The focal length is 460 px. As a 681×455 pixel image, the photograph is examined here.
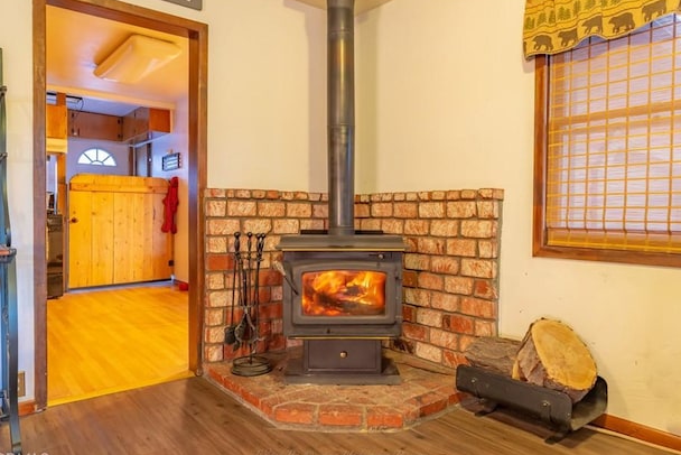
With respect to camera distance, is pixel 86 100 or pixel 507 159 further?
pixel 86 100

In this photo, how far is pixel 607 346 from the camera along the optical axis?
2159 millimetres

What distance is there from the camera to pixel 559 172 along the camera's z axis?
92.6 inches

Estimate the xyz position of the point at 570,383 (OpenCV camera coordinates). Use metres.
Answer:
(0.99, 0.67, 1.97)

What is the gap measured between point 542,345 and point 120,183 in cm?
570

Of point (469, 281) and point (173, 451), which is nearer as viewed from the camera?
point (173, 451)

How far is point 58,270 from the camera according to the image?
5466mm

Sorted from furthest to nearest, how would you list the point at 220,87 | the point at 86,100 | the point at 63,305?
the point at 86,100 > the point at 63,305 > the point at 220,87

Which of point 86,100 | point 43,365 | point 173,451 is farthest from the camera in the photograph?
point 86,100

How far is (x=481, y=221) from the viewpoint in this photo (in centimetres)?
261

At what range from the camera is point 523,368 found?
212cm

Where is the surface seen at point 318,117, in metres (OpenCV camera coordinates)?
(-0.16, -0.81, 3.38)

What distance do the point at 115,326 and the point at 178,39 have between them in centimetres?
251

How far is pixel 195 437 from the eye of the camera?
2.04 m

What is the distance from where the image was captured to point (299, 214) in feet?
10.6

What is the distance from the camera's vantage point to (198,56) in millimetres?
2794

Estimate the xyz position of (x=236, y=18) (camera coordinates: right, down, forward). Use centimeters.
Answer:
(-66, -133, 295)

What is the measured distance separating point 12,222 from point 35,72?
74cm

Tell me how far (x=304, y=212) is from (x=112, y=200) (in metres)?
3.96

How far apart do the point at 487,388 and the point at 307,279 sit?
1048 millimetres

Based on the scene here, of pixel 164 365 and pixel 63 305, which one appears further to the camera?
pixel 63 305

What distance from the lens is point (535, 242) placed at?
94.7 inches

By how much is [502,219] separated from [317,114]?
1545 mm
